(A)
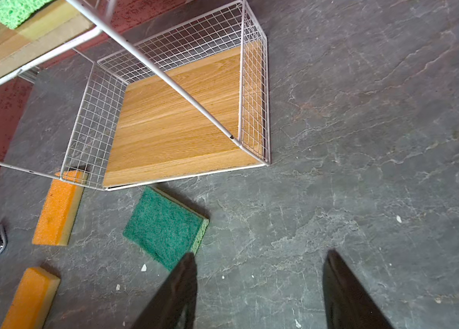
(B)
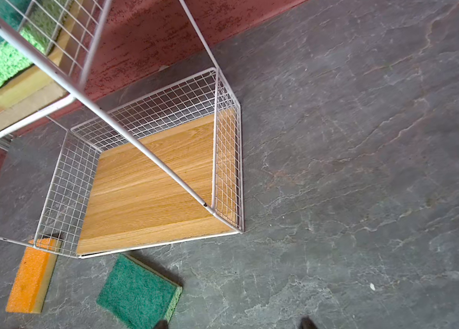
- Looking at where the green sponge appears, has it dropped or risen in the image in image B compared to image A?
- dropped
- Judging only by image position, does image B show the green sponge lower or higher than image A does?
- lower
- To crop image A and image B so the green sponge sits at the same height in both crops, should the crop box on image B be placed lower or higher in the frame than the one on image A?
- lower
